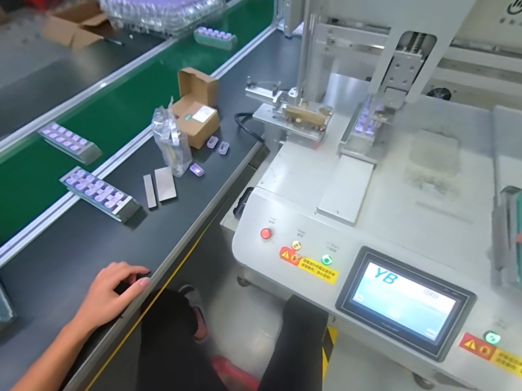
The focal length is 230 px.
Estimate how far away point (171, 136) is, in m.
0.568
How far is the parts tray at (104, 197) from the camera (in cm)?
55.9
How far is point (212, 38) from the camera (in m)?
1.014
